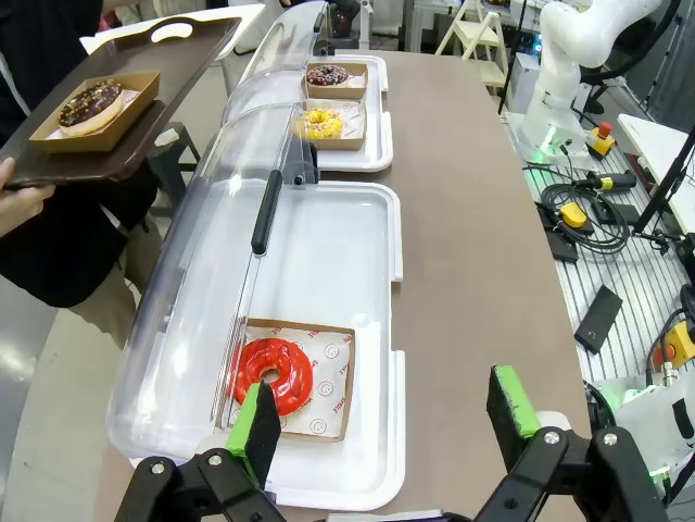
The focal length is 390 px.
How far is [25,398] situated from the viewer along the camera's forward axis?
1223mm

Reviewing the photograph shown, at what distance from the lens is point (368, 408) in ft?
1.366

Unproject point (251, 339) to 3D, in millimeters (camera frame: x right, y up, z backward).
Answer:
(-113, -86, -451)

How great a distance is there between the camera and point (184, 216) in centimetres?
39.9

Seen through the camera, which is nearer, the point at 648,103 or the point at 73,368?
the point at 73,368

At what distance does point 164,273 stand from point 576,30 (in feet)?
2.941

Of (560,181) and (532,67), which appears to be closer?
(560,181)

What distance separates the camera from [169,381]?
0.907ft

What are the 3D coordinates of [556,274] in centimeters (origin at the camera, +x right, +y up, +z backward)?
(31.6, -1.2, -53.6)

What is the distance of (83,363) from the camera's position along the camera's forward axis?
134.8cm

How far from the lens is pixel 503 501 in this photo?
6.7 centimetres

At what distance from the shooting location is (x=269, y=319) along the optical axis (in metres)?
0.486

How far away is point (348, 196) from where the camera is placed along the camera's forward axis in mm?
601

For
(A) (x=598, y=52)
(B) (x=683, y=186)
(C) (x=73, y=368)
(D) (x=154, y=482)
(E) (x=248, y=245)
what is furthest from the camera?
(C) (x=73, y=368)

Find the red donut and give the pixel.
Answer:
(274,373)

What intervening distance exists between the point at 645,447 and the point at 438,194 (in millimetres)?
530

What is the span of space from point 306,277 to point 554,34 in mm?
801

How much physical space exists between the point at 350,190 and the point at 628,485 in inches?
22.14
